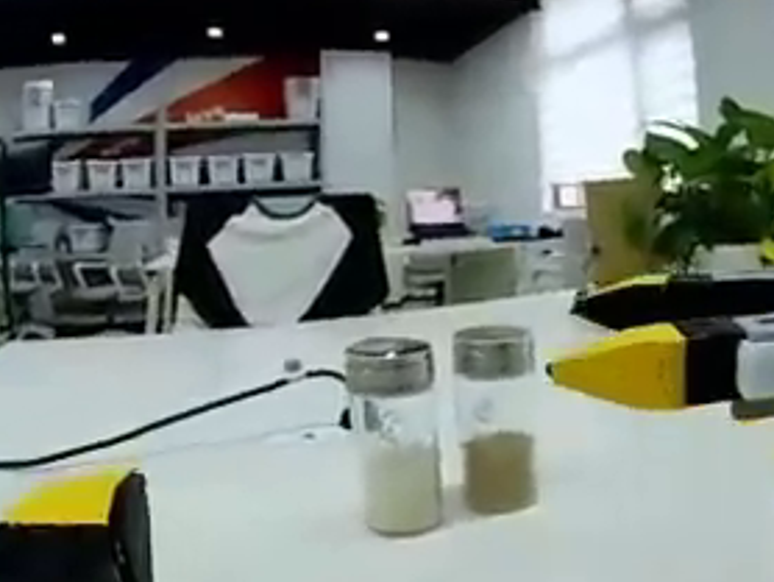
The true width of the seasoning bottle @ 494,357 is 4.9cm.
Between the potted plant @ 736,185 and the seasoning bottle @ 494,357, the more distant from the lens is the potted plant.
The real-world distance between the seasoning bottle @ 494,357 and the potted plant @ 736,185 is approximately 62.4cm.
